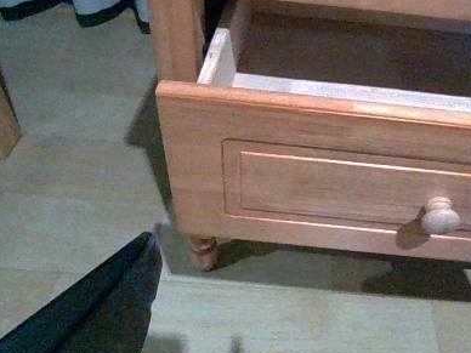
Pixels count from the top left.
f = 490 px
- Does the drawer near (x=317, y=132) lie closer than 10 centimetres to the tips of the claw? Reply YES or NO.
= NO
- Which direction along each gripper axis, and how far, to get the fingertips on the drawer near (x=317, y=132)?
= left 0.3 centimetres; down 7.2 centimetres; forward 19.1 centimetres
